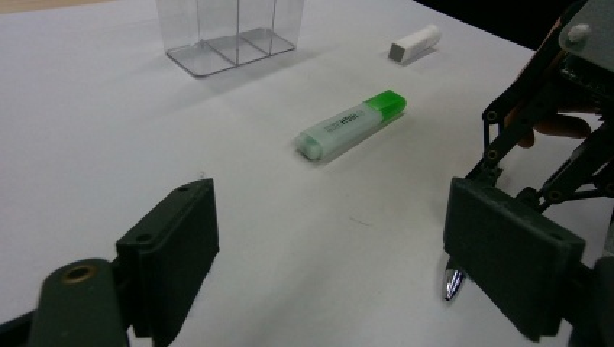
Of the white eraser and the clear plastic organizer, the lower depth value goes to the clear plastic organizer.
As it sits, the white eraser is 1.0 inches tall.
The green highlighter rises 0.6 inches from the table.
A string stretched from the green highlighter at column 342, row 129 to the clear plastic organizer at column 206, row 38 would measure 5.3 inches.
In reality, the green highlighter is 1.0 inches wide.
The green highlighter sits 9.3 inches from the camera.
